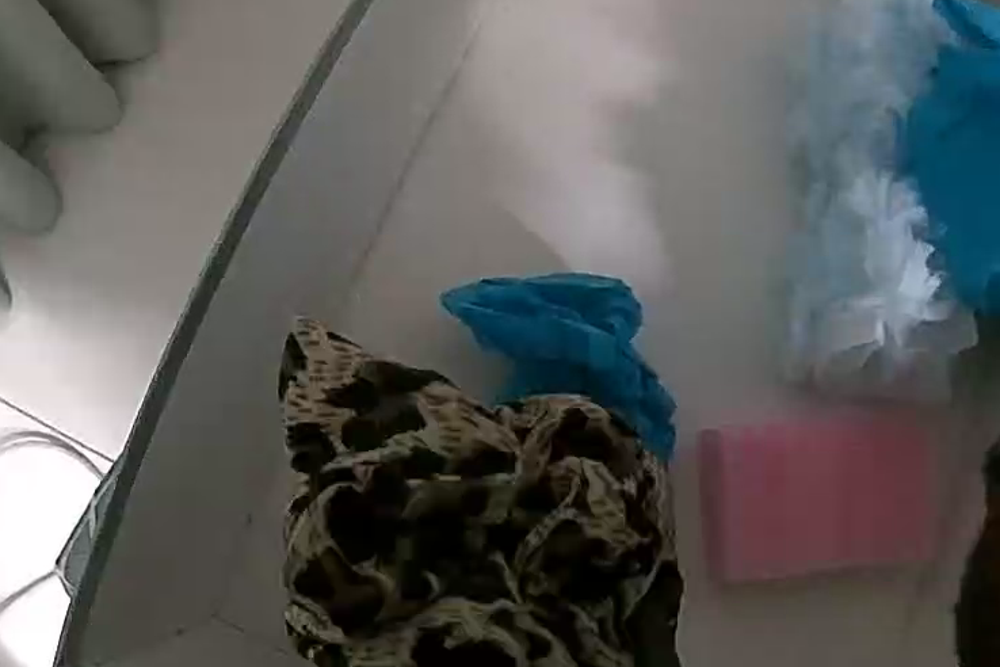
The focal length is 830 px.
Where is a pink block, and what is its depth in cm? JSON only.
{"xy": [821, 491], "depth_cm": 22.4}
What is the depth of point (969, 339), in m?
0.198
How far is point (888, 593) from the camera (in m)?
0.234
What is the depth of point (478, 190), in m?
0.242
